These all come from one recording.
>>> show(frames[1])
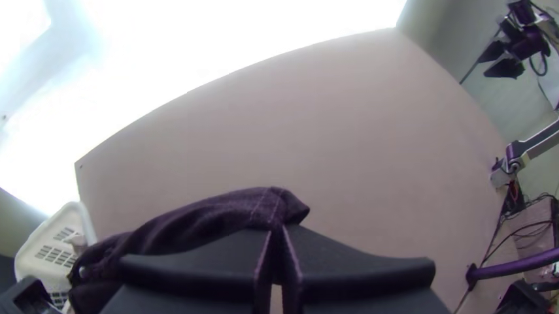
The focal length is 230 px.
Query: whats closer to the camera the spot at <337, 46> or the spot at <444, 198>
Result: spot at <444, 198>
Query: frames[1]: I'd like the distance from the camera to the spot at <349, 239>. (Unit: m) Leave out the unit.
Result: 0.354
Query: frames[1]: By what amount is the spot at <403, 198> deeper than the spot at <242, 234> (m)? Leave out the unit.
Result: 0.323
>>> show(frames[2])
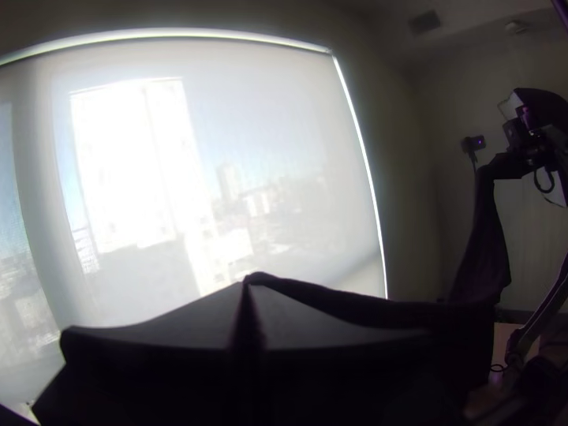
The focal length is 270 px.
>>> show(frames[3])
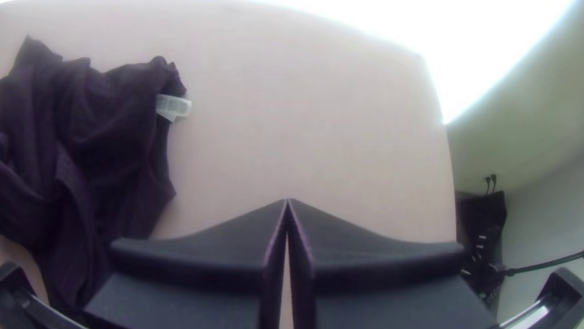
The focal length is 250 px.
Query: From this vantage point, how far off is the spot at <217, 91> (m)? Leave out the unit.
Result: 0.235
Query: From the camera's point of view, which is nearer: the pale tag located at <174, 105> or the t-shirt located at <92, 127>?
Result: t-shirt
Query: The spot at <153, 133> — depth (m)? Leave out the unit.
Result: 0.178
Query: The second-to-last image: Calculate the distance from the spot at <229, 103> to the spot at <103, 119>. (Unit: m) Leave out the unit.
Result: 0.428
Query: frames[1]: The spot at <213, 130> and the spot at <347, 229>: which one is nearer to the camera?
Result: spot at <347, 229>
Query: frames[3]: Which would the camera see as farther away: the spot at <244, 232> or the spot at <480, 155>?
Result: spot at <480, 155>
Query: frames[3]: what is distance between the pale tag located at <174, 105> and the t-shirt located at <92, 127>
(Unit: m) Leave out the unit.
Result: 0.079
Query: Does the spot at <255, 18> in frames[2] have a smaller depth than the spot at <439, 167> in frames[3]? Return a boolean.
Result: False
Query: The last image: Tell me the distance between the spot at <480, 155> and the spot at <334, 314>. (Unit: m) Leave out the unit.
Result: 1.078
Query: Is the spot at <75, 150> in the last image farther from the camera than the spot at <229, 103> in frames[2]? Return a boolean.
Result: False
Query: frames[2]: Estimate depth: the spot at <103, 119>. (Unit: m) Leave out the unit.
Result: 0.627
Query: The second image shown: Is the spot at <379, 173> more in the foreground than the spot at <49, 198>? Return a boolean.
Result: False
